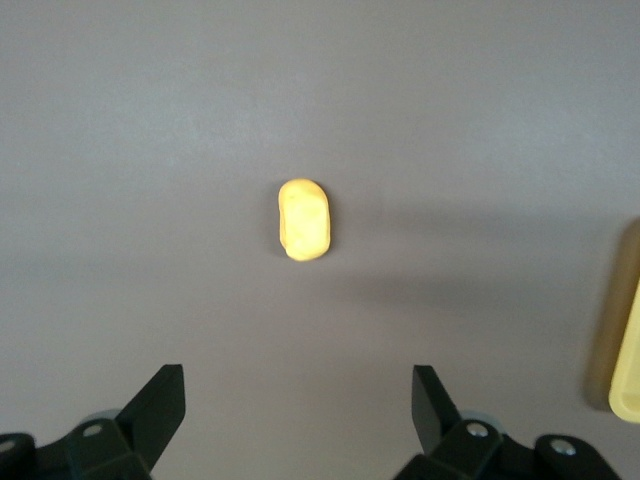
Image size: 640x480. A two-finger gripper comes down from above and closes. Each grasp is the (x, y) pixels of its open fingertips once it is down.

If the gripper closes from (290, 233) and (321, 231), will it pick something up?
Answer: No

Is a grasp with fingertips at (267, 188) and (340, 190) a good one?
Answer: Yes

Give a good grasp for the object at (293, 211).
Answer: [[272, 218], [339, 218]]

